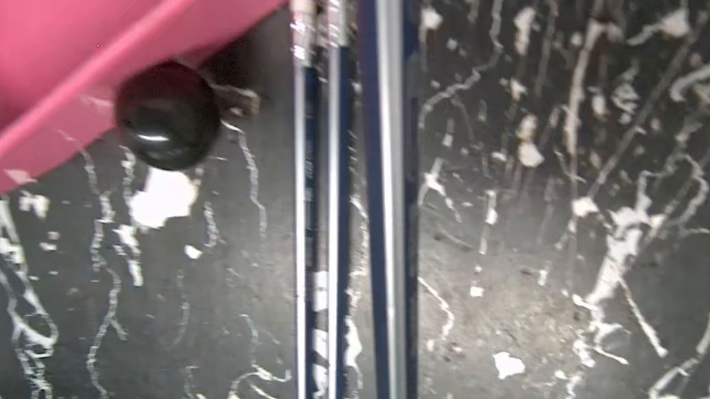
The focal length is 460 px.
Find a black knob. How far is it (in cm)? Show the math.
Location: (166, 106)
Edge pixels: (123, 140), (214, 94)
Size in the image = sqrt((214 - 123)**2 + (140 - 94)**2) = 102 px
Physical size ~ 2.8 cm
Distance = focal length * physical size / size in the image = 460 * 2.8 / 102 = 12.6 cm
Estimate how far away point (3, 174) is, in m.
0.15
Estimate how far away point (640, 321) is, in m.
0.15
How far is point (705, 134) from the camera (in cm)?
13.1
